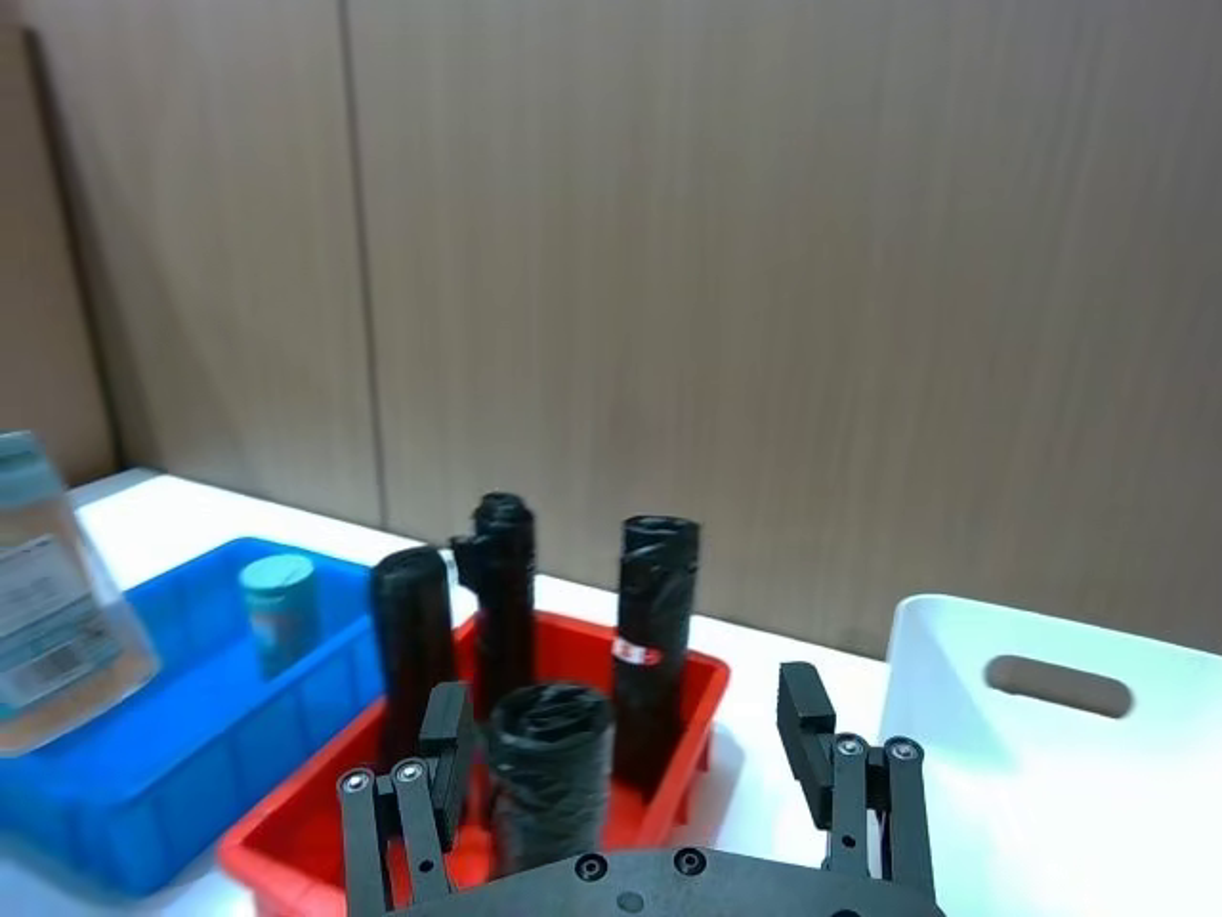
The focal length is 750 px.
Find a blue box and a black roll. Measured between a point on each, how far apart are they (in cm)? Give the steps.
Blue box: at (125, 797), depth ≈ 34.9 cm
Black roll: at (548, 730), depth ≈ 27.4 cm
Gap across the image ≈ 21.4 cm
Depth gap = 34.9 − 27.4 = 7.5 cm
Straight-line distance = √(gap across the image² + depth gap²) = √(21.4² + 7.5²) = 22.7 cm
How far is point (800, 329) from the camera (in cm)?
54.5
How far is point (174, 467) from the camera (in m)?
0.877
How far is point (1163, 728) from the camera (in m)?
0.429
